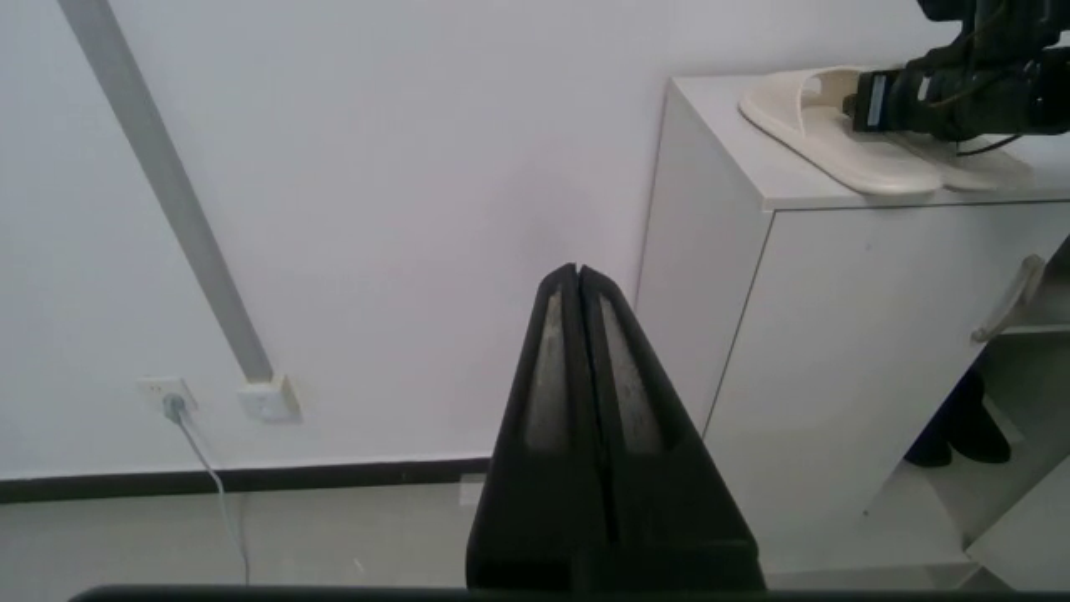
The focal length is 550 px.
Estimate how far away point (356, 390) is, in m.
0.871
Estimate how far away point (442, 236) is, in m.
0.691
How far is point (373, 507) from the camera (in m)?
1.010
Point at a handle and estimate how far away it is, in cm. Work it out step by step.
Pixel: (1030, 273)
Opposite edges: (984, 342), (1041, 259)
Apparent span = √((1041 − 984)² + (342 − 259)²) = 101 px
True span ≈ 8.2 cm
Depth = focal length × true span ÷ apparent span = 550 × 8.2 ÷ 101 = 44.7 cm
